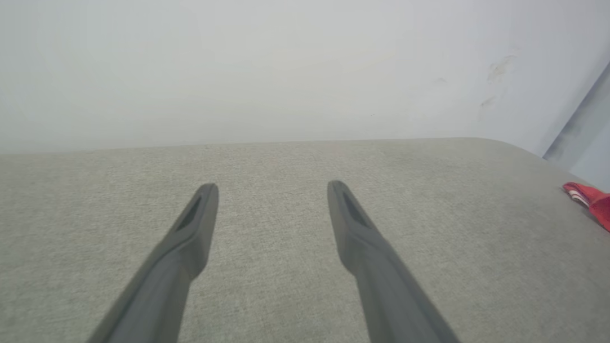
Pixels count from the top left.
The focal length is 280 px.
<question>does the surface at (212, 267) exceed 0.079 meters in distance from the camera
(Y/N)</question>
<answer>Y.</answer>
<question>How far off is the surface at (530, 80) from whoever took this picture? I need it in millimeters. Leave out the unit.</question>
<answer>805</answer>
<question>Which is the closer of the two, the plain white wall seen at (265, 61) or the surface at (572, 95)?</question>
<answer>plain white wall seen at (265, 61)</answer>
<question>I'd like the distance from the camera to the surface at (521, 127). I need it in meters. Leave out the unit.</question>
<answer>0.916</answer>
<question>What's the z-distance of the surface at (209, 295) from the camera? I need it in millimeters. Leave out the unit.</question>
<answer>177</answer>
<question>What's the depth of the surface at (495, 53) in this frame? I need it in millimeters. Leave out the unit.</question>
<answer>696</answer>
